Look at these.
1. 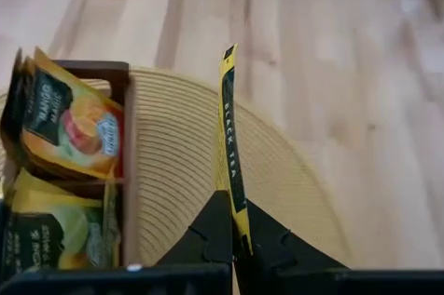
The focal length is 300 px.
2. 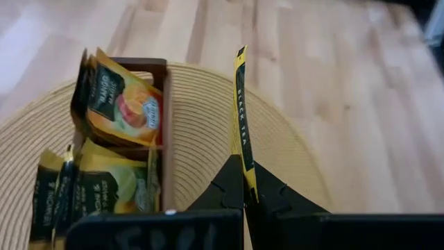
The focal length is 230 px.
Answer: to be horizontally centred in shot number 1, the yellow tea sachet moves right.
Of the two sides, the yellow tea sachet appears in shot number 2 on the left.
